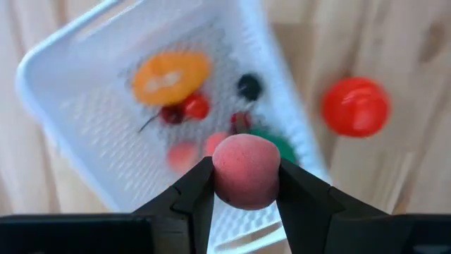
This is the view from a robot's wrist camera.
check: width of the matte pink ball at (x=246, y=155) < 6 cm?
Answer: Yes.
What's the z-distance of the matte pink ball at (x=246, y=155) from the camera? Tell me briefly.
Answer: Estimated at 9.0 cm.
